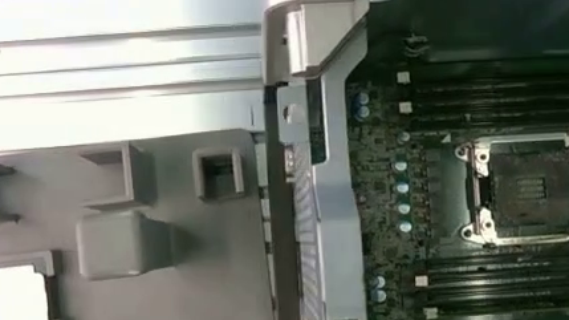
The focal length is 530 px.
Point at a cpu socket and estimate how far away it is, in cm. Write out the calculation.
Location: (525, 197)
Endpoints: (522, 136), (529, 243)
Apparent size = √((529 − 522)² + (243 − 136)²) = 107 px
Actual size ≈ 7.4 cm
Depth = focal length × actual size / apparent size = 530 × 7.4 / 107 = 36.7 cm
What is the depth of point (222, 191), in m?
0.363
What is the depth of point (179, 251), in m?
0.367
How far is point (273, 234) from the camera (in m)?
0.362
